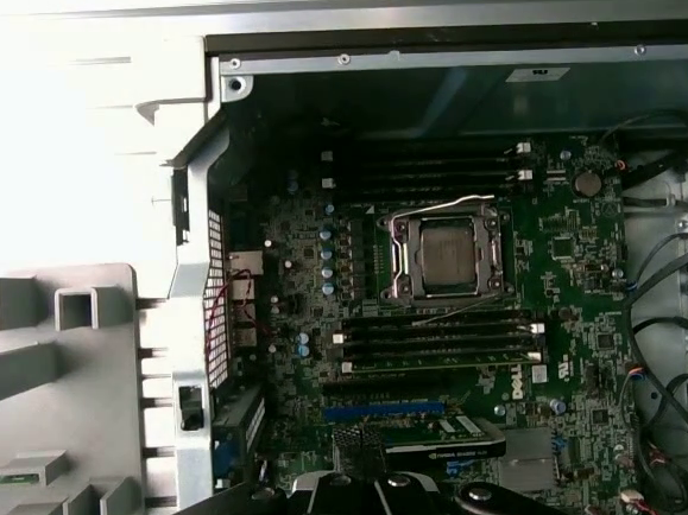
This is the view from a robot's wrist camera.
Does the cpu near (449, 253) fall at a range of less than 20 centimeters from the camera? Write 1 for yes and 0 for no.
0

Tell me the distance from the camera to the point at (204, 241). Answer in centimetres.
22.3

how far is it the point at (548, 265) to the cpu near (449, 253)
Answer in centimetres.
8.0

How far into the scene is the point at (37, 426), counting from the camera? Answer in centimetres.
35.7

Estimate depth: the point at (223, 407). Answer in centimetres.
27.9

